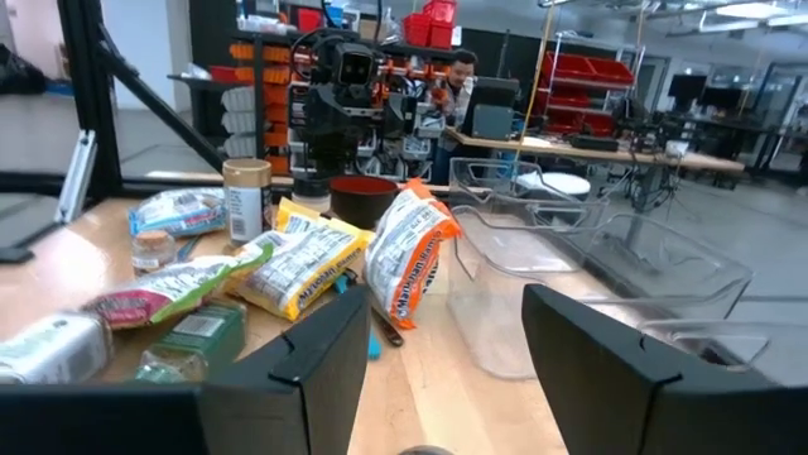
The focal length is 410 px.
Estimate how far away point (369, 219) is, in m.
0.630
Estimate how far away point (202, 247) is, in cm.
54.0
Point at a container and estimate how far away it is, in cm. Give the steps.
Location: (248, 171)
Edge pixels: (227, 203), (271, 198)
Size in pixels = sqrt((271 - 227)**2 + (203 - 198)**2) = 44 px
Physical size ~ 5.3 cm
Depth = focal length * physical size / size in pixels = 410 * 5.3 / 44 = 49.4 cm
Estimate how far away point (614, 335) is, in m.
0.073
